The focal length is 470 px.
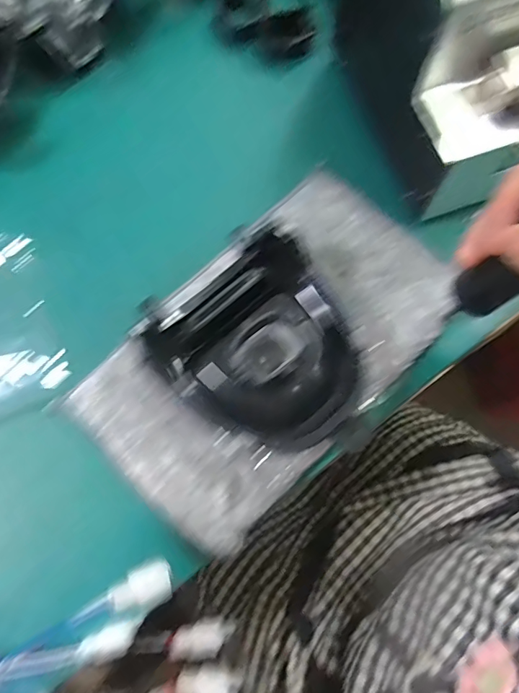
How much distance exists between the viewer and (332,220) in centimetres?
36.5

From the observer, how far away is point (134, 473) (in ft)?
1.042

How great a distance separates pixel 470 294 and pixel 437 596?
198 millimetres

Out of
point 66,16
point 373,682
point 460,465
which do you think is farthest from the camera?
point 460,465

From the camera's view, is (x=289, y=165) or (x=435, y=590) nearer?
(x=435, y=590)

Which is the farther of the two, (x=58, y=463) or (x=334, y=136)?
(x=334, y=136)

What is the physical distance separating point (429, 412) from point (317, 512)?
0.179m

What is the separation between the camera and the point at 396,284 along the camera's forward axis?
14.00 inches

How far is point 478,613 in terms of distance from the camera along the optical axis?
273 millimetres

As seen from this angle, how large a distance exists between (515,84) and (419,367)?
189 mm

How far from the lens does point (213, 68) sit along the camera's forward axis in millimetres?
434

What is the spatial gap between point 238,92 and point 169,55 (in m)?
0.071

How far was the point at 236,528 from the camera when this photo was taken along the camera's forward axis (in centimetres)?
29.9

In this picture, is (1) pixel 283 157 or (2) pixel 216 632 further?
(1) pixel 283 157

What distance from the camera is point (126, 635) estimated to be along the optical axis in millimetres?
287

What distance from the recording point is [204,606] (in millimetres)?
497

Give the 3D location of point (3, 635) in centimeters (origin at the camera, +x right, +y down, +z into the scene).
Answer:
(-16.1, 18.2, 29.8)

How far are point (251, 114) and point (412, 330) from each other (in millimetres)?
260

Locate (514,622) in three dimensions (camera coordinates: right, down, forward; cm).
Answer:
(13.2, 14.2, 24.4)

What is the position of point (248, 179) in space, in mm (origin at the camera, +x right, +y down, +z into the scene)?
(-11, -163, 463)

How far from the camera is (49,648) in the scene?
29.4cm

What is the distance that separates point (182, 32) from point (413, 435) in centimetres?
47.0

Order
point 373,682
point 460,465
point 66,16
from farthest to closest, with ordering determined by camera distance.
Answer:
point 460,465 > point 66,16 > point 373,682
